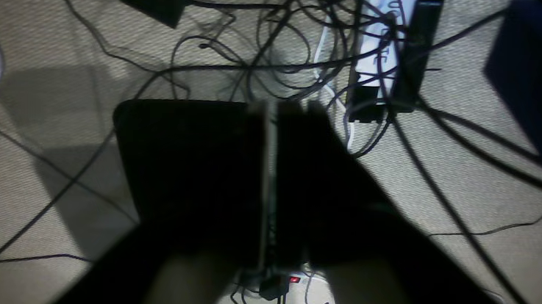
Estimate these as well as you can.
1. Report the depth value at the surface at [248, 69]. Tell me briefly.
Looking through the camera, the surface at [248, 69] is about 78.3 centimeters away.
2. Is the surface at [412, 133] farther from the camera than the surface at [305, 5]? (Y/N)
Y.
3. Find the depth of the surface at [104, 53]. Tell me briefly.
Measured from the camera, the surface at [104, 53] is 77.2 centimeters away.
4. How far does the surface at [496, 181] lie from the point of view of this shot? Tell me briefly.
From the lens, the surface at [496, 181] is about 92.1 centimeters away.
